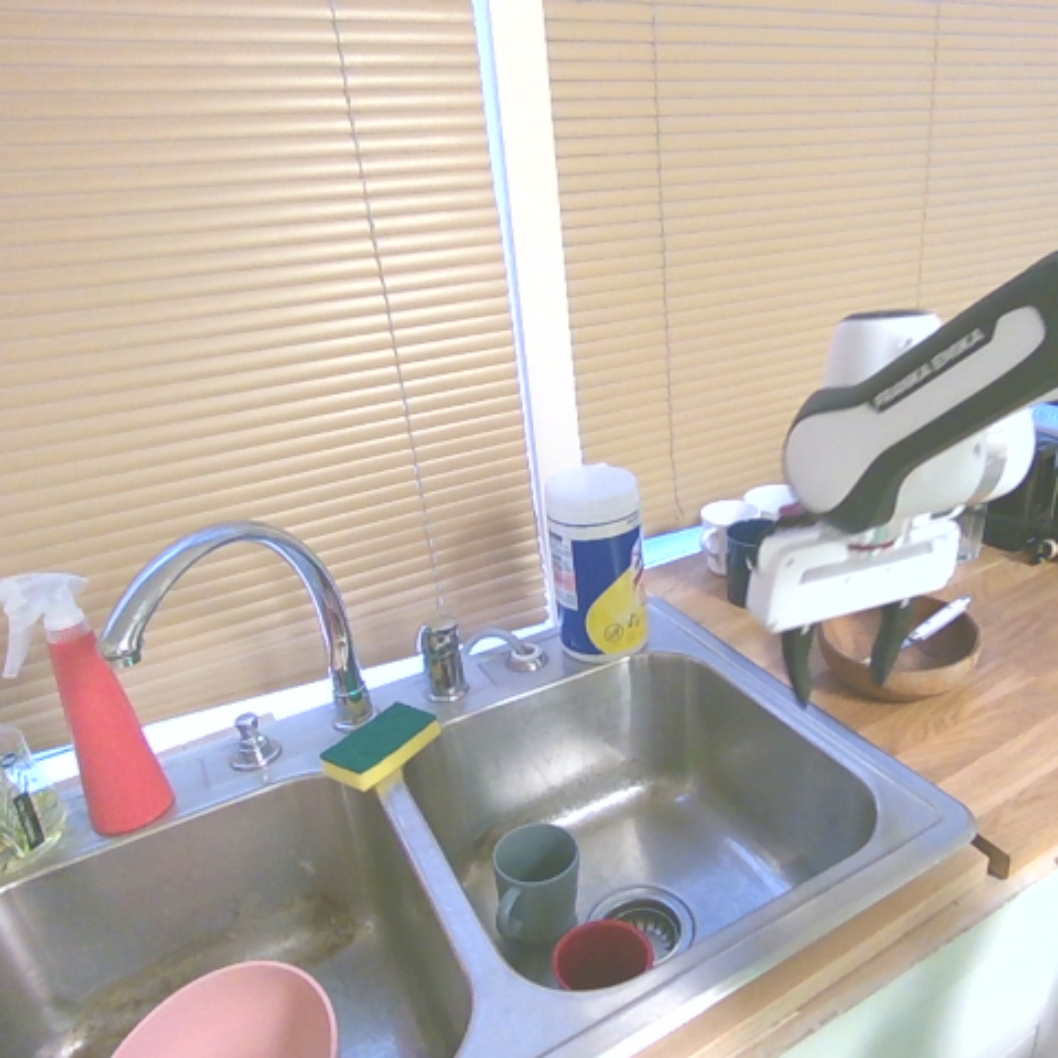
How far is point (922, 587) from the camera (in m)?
0.77
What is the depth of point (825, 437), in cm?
55.2
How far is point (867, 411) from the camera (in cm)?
52.7
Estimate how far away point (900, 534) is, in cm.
69.8
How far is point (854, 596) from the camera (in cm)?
73.8
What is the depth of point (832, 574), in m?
0.72
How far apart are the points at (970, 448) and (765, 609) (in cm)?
21.6
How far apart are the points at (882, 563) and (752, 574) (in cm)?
11.7
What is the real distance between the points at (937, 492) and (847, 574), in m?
0.17
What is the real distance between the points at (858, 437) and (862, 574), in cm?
22.8
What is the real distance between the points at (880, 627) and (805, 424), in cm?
30.0
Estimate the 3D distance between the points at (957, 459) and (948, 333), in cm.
11.5
